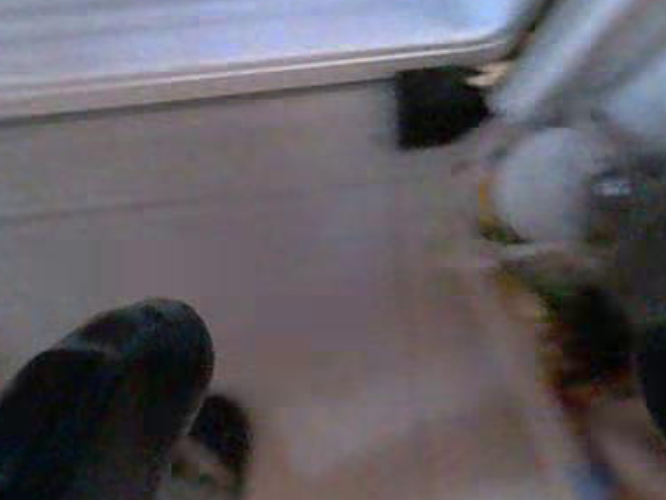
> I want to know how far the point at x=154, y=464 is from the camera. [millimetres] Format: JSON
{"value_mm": 86}
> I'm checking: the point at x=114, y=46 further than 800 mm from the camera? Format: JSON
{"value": false}
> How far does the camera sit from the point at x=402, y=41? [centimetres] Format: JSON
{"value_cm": 57}
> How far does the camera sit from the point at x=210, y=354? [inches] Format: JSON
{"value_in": 4}
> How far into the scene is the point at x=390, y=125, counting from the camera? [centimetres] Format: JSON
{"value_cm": 60}
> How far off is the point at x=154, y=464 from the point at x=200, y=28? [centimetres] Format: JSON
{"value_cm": 54}
